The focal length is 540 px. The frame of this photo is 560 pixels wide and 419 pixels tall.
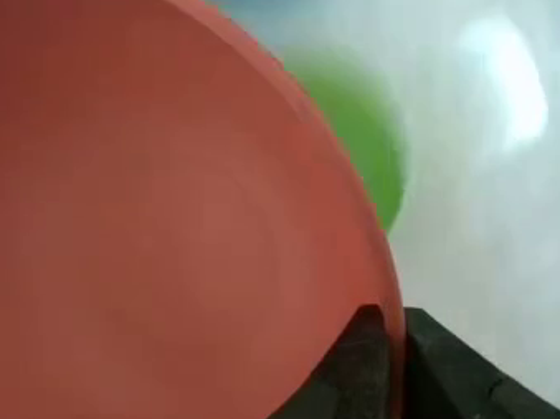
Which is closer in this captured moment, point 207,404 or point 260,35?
point 207,404

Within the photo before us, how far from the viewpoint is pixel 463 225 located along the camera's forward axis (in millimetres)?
308

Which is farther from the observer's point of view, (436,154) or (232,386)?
(436,154)

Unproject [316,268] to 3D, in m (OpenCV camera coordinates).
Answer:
(0.009, 0.014, 0.129)

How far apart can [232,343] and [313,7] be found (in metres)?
0.250

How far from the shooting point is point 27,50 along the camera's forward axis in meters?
0.127

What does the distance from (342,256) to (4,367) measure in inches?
3.97

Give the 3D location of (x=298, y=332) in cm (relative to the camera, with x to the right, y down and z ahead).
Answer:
(0.5, 3.2, 13.6)

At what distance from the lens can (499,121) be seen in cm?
30.4

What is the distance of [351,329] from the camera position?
9.1 cm

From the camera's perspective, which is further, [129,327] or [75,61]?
[129,327]

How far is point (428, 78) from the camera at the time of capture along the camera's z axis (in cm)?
31.5

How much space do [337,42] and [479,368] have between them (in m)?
0.286

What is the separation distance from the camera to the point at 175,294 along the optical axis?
14.8cm

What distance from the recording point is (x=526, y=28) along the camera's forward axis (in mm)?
301

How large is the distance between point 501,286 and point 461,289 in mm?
23

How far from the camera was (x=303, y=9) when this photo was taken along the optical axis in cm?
33.5

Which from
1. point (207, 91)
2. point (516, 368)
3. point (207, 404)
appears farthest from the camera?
point (516, 368)

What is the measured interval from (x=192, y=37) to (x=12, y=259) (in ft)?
0.268

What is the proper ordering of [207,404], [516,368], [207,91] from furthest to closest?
1. [516,368]
2. [207,404]
3. [207,91]

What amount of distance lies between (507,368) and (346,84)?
197 millimetres

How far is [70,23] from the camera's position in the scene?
0.121 metres

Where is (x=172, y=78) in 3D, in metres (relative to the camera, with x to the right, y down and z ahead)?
(-0.024, -0.029, 0.126)
